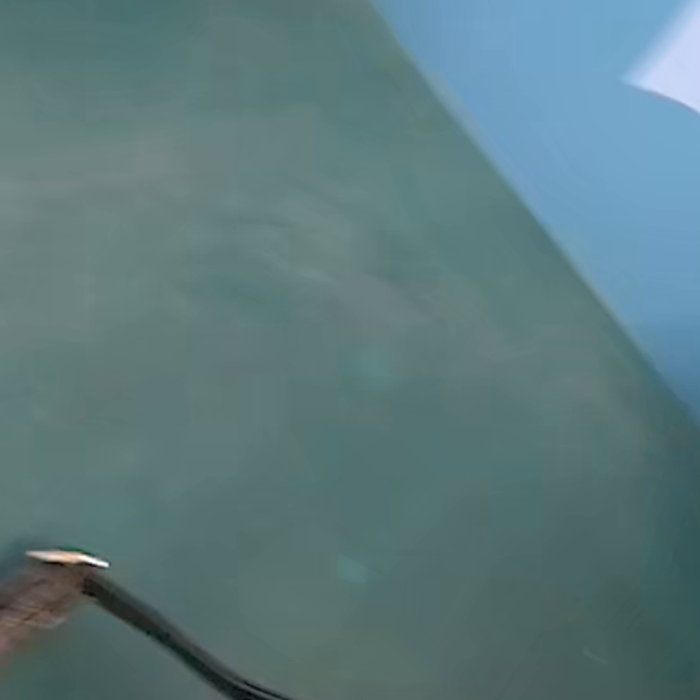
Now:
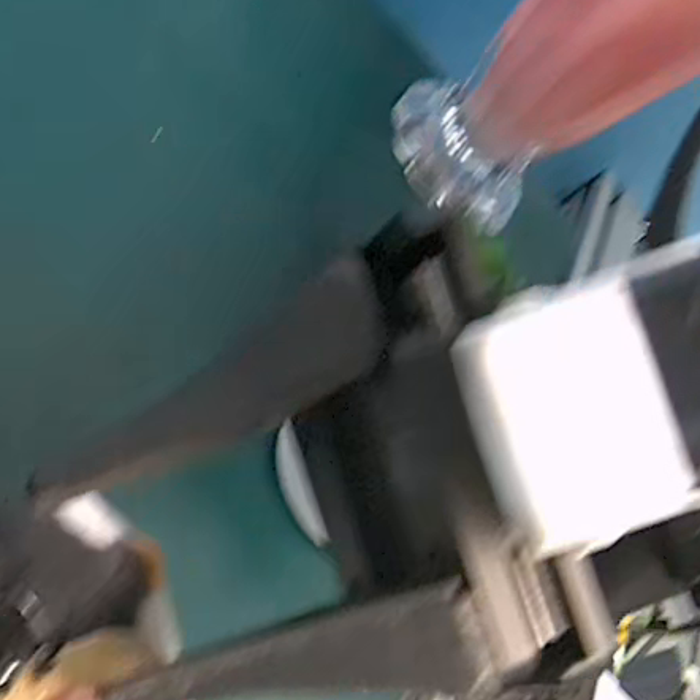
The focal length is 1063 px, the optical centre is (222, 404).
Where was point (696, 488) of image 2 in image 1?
out of view
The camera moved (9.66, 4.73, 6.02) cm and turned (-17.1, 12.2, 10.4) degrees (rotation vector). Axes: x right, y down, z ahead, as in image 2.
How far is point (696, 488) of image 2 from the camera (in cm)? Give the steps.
Same point in image 1: out of view, so can't triangulate
Depth ≈ 16.1 cm
